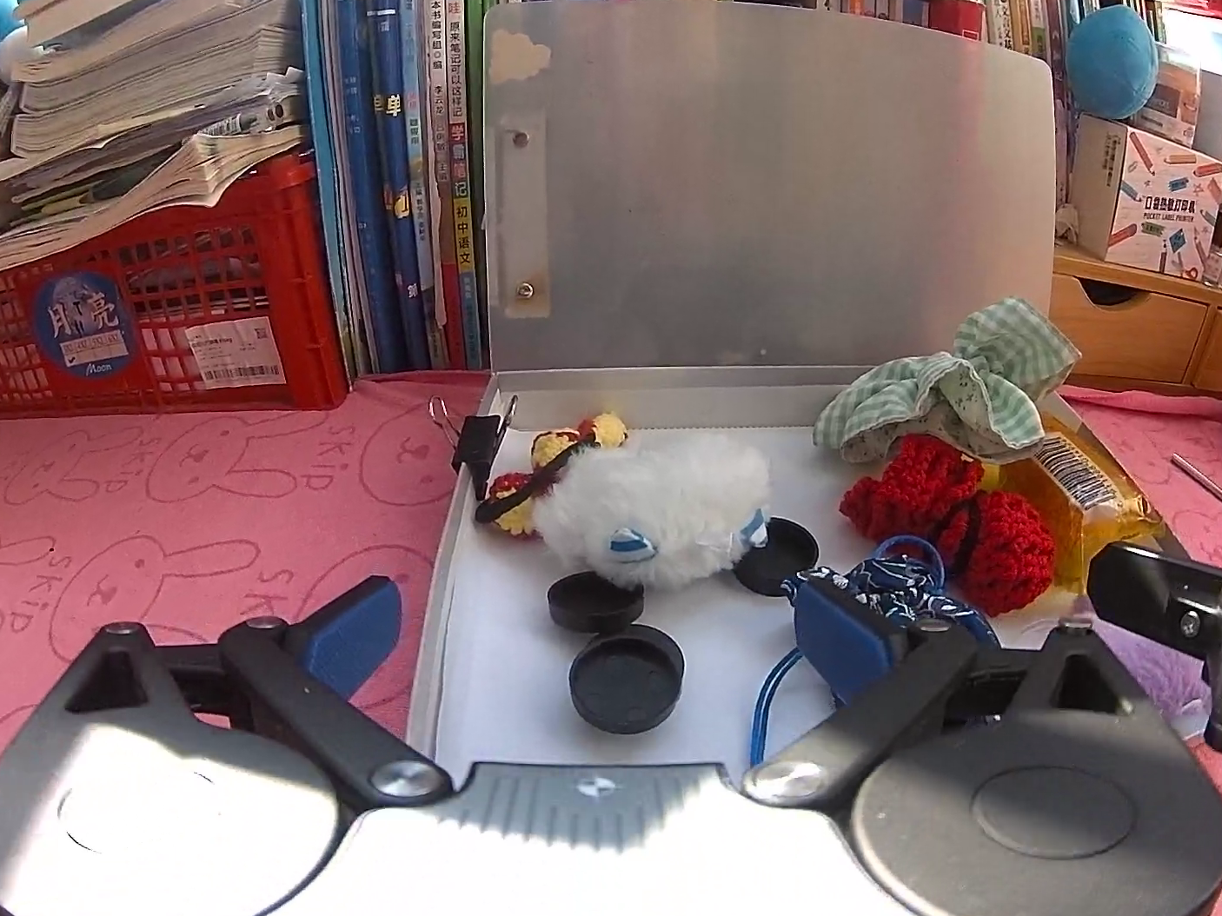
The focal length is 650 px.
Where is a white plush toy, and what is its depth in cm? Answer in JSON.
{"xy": [654, 514], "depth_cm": 20.7}
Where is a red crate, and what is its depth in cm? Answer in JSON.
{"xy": [132, 323], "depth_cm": 31.9}
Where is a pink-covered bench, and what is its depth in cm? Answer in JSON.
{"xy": [167, 497], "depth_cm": 27.9}
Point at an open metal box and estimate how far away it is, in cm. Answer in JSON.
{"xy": [443, 587], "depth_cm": 19.6}
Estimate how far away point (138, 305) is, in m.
0.315
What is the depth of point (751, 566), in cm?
23.1
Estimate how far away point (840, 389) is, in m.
0.310
